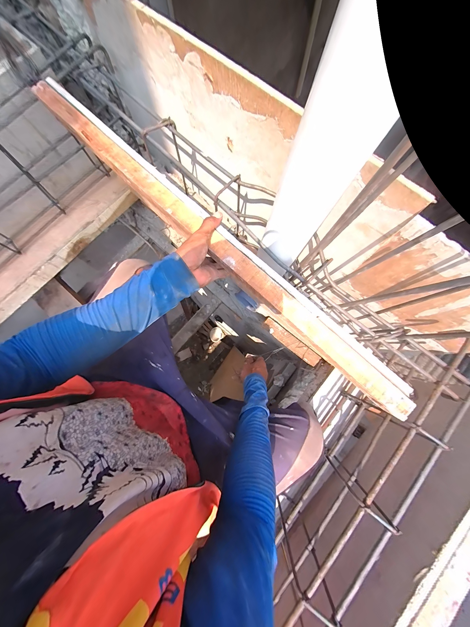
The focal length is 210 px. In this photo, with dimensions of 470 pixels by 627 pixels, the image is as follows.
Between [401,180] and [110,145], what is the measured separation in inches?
19.56

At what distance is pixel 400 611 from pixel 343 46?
0.649 m

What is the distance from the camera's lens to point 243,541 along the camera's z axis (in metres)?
0.229

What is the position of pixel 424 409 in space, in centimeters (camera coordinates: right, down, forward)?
(33.4, 16.9, 36.2)

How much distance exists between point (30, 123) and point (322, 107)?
746 millimetres

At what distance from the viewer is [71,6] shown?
475 mm

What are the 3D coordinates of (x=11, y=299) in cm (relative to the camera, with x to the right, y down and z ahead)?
(-69.7, -4.3, 64.0)

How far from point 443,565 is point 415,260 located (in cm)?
47.2

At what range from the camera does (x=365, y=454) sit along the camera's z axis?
45.2 cm

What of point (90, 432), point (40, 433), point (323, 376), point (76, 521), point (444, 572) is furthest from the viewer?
point (323, 376)

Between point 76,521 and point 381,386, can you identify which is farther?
point 381,386

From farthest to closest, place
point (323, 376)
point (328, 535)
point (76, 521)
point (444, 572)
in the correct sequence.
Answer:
point (323, 376), point (328, 535), point (444, 572), point (76, 521)

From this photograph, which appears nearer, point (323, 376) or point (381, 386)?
point (381, 386)

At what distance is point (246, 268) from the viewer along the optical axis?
36.2 centimetres

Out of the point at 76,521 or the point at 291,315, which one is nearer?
the point at 76,521

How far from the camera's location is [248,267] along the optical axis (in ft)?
1.188

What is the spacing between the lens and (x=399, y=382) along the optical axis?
1.084ft

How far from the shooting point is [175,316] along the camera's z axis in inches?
112.11

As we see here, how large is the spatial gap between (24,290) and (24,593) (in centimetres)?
80.4

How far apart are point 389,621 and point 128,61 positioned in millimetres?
1171

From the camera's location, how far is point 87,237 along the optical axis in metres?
0.699

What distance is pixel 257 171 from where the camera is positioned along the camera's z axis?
46.3cm

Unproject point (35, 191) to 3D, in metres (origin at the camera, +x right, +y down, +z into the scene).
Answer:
(-0.589, -0.358, 0.605)
